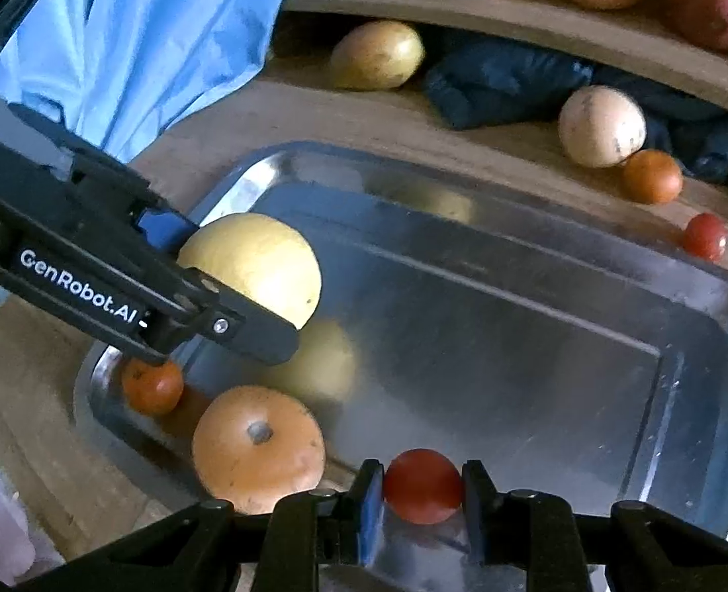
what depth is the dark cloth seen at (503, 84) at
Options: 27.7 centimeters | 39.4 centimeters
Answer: 27.7 centimeters
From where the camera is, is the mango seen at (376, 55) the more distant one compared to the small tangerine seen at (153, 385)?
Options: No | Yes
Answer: Yes
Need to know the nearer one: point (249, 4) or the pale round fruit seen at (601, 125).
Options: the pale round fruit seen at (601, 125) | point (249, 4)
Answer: the pale round fruit seen at (601, 125)
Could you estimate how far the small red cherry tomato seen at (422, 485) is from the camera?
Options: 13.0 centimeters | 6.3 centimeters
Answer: 13.0 centimeters
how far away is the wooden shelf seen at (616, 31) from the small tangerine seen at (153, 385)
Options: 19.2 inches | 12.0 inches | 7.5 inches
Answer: 12.0 inches
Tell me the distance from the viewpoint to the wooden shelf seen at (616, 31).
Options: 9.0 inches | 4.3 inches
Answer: 9.0 inches
